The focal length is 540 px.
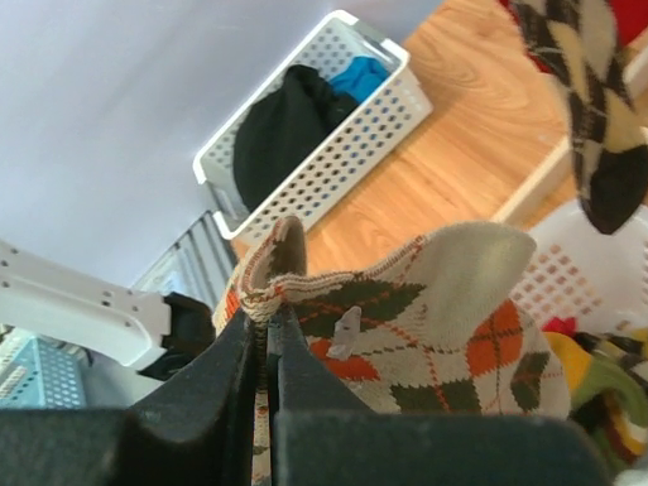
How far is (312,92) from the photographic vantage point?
683 millimetres

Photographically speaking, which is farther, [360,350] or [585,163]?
[585,163]

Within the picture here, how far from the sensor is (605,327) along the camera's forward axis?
1.401 feet

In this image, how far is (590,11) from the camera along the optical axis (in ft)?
0.948

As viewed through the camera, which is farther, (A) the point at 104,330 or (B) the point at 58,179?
(B) the point at 58,179

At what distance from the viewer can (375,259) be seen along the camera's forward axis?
23.83 inches

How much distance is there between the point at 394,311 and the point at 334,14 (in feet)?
2.119

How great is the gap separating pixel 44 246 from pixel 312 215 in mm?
417

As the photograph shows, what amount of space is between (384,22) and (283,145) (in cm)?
26.4

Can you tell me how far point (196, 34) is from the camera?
0.689 meters

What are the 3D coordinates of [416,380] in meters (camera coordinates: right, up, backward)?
(0.032, -0.048, -0.192)

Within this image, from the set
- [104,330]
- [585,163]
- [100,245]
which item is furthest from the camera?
[100,245]

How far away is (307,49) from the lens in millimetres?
746

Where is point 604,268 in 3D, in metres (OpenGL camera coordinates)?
(0.199, -0.018, -0.398)

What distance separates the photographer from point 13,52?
0.615m

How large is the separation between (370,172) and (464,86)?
0.146m

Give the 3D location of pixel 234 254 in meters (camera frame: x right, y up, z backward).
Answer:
(-0.127, -0.016, -0.759)

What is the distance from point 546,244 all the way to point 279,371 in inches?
13.14

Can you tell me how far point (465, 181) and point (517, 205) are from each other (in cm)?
8.7

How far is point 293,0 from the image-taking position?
71.5 centimetres

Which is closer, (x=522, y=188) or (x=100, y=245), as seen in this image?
(x=522, y=188)

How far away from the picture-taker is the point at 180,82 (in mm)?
718

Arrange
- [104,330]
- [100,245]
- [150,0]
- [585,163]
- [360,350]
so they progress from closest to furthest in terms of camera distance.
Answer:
[360,350] → [585,163] → [104,330] → [150,0] → [100,245]
